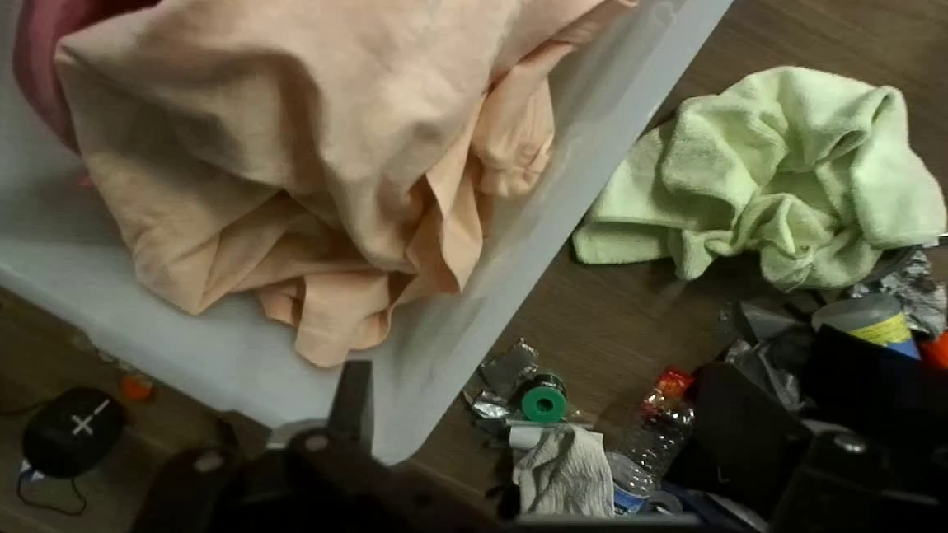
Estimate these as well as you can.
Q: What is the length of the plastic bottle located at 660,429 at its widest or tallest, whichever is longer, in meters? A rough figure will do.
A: 0.16 m
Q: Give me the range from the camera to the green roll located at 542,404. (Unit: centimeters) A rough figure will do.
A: 68 cm
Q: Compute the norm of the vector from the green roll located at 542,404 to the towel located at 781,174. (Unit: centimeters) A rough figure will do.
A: 33 cm
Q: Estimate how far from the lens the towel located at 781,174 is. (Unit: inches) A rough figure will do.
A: 21 in
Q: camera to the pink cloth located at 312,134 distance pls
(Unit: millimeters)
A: 240 mm
